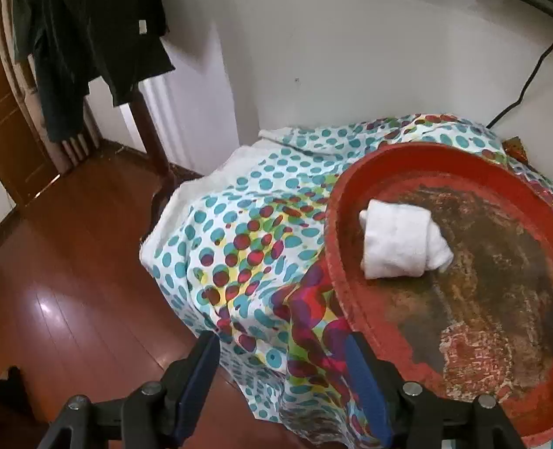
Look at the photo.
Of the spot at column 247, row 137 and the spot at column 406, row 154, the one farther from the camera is the spot at column 247, row 137.
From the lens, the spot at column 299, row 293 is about 20.0 centimetres away.
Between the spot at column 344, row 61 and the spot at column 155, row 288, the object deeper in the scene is the spot at column 155, row 288.
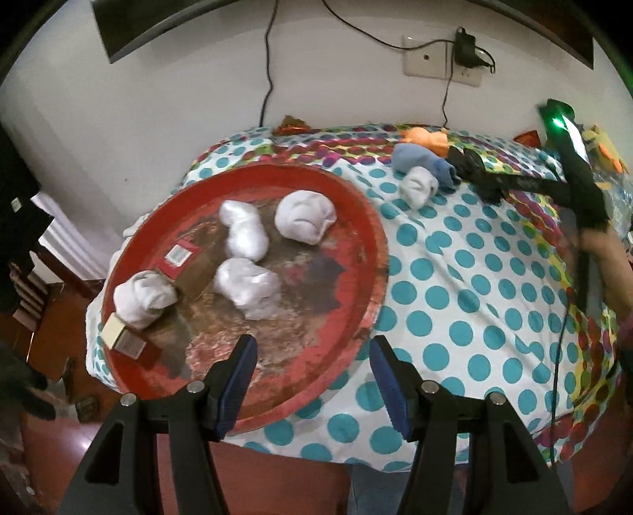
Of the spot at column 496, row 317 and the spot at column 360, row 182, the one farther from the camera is the spot at column 360, row 182.
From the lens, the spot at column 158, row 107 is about 36.2 centimetres away.
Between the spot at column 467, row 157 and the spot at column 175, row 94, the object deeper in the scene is the spot at column 175, row 94.
